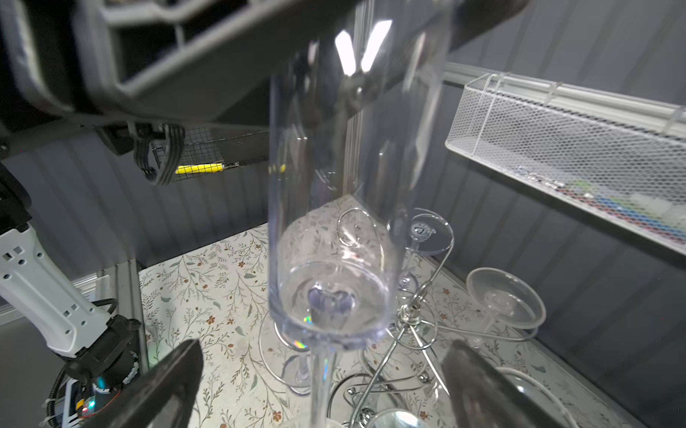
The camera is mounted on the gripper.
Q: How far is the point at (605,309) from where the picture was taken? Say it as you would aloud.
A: Twenty inches
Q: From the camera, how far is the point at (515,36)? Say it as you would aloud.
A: Nineteen inches
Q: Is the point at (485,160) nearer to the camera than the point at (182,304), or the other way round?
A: The point at (485,160)
